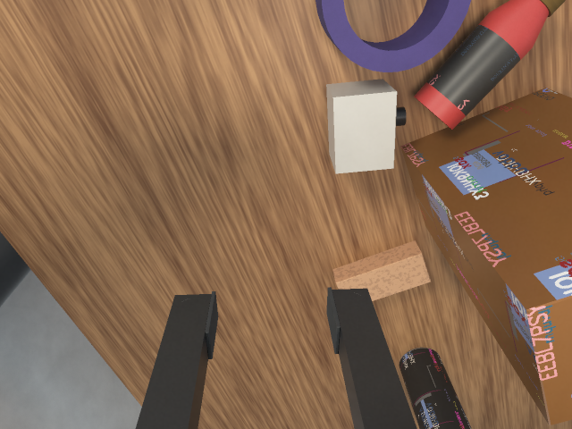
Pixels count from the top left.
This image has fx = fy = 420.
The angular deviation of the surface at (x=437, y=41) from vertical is 90 degrees.
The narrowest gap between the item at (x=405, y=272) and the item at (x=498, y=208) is 2 centimeters.
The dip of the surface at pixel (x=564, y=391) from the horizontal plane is 0 degrees.
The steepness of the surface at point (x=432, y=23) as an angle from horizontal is 89 degrees.
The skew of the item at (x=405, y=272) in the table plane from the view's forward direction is 70 degrees.
